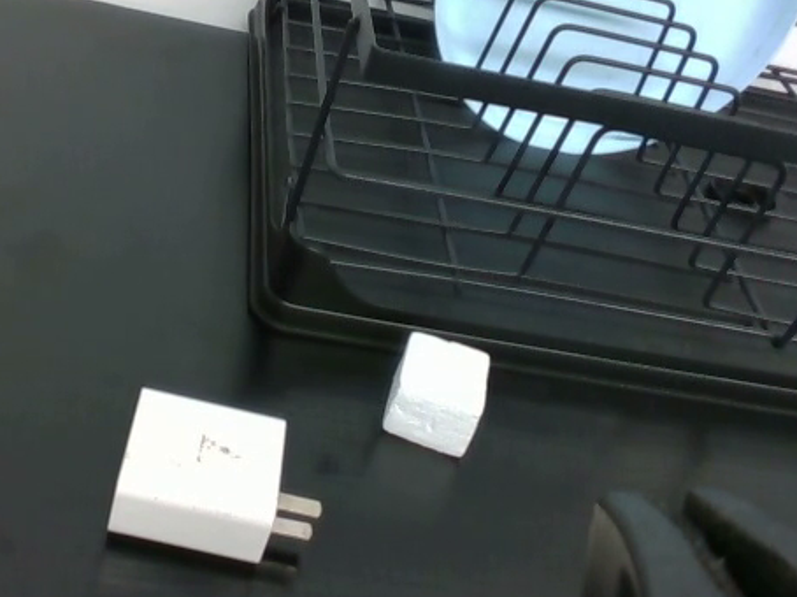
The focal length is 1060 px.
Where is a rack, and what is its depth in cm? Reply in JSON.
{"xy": [664, 260], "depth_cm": 57.8}
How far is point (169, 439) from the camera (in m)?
0.383
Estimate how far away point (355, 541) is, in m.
0.401
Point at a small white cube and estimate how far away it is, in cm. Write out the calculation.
Location: (437, 392)
Edges: (393, 379), (483, 409)
Apparent span = sqrt((483 - 393)**2 + (409 - 379)**2) = 95 px
Real span ~ 3.9 cm
Depth = focal length * real span / apparent span = 1060 * 3.9 / 95 = 43.5 cm
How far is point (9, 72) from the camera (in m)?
0.614
